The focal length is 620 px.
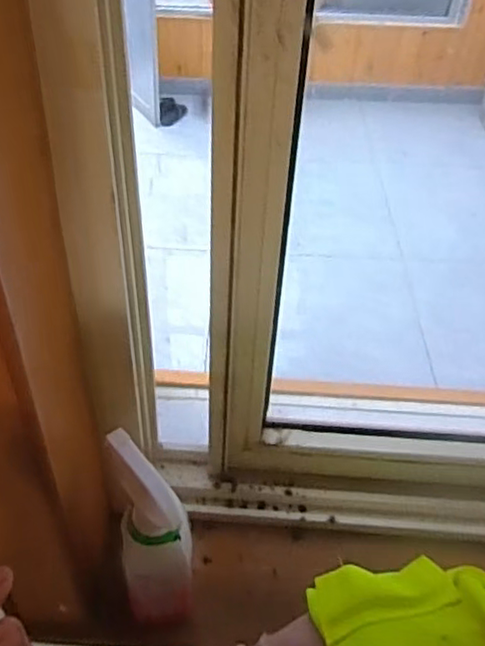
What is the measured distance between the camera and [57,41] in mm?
333

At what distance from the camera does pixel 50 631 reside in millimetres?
596

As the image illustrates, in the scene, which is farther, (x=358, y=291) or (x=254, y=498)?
(x=358, y=291)

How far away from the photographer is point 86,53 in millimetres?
336

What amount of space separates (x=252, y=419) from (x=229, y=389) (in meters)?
0.06

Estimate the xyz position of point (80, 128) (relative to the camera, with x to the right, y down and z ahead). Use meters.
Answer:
(-0.098, -0.118, 0.366)

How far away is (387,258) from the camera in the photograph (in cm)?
281.0

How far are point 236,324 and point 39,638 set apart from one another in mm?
352

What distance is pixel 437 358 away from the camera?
2364mm

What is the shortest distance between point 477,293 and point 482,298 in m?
0.03

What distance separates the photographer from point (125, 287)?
465 mm

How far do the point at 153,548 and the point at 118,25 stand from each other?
0.41 metres

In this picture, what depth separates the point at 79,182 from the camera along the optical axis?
1.294 feet

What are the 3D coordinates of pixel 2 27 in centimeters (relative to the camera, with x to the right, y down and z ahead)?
(-11.7, -14.5, 29.0)

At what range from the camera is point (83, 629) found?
606 millimetres

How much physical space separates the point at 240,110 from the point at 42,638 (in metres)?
0.51

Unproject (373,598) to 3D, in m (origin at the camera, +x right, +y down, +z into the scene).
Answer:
(0.070, 0.147, 0.343)

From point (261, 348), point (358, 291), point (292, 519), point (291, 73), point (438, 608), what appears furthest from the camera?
point (358, 291)

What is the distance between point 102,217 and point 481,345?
2.33m

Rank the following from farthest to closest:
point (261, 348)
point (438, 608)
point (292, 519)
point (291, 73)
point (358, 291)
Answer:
point (358, 291) > point (292, 519) > point (261, 348) > point (291, 73) > point (438, 608)

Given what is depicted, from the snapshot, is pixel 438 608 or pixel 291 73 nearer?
pixel 438 608

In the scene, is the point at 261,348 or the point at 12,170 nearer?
the point at 12,170

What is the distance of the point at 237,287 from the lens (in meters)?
0.54
